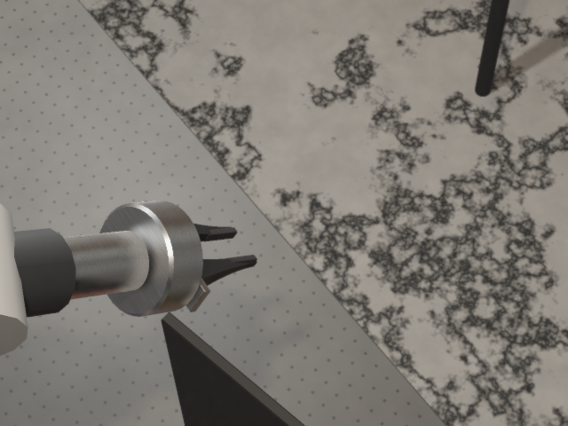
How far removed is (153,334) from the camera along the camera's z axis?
144.8cm

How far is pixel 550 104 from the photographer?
2504 mm

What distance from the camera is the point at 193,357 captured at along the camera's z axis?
3.152 ft

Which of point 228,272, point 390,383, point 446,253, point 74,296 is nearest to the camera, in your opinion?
point 74,296

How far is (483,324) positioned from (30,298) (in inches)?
58.27

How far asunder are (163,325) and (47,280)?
84 mm

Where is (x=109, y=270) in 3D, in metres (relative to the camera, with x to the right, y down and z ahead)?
(-0.118, 0.039, 0.975)

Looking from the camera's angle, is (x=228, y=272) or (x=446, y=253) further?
(x=446, y=253)

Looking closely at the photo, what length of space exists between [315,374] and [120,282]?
0.474 m

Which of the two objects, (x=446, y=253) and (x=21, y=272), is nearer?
(x=21, y=272)

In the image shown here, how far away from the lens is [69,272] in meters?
0.940

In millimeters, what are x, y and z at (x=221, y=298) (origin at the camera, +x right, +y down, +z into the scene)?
(-63, 87, 1465)

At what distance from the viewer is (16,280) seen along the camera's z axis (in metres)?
0.901

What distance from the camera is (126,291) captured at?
3.361 feet

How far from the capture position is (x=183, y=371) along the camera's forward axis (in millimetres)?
1011

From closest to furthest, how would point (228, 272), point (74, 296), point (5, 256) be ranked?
point (5, 256) → point (74, 296) → point (228, 272)

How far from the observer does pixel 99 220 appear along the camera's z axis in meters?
1.508

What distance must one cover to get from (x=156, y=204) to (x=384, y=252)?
4.536 ft

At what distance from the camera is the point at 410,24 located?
2.585 m

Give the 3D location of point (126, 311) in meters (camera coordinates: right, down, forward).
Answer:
(-0.112, 0.070, 1.026)

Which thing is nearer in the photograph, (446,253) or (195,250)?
(195,250)

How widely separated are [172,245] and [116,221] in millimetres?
55

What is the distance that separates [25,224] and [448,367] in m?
0.967
